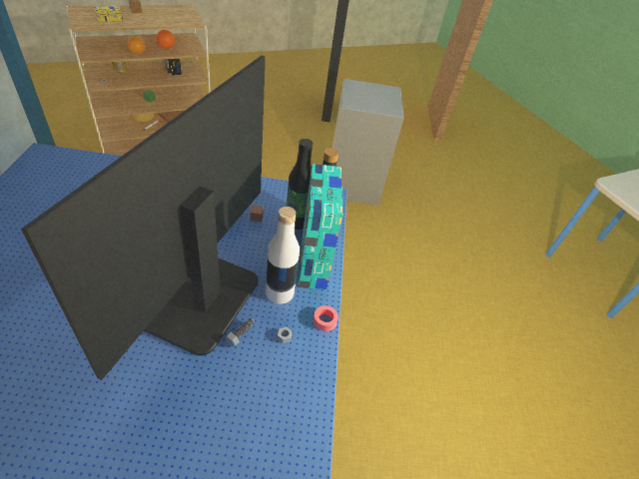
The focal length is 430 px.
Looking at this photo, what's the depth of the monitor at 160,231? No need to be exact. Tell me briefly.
Depth: 64 cm.
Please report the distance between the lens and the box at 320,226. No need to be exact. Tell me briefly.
About 81 cm from the camera.
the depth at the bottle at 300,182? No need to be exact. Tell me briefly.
About 96 cm.
